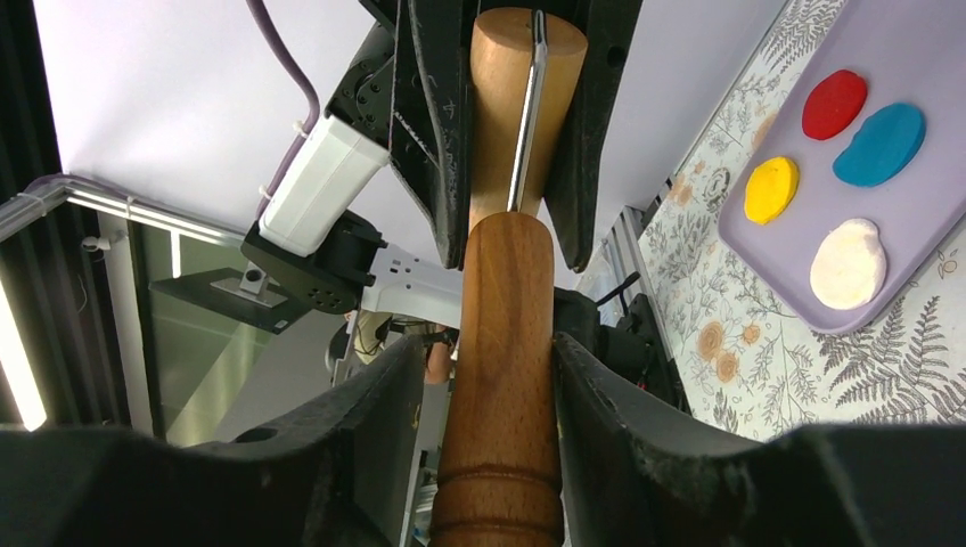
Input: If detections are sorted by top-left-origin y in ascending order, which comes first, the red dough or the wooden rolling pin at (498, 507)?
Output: The red dough
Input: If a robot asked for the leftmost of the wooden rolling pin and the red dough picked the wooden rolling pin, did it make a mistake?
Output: No
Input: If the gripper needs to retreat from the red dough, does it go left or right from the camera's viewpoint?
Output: Left
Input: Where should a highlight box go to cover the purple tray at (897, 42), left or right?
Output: Right
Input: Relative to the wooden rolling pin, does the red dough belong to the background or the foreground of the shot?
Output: The background
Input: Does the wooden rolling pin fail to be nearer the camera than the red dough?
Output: No
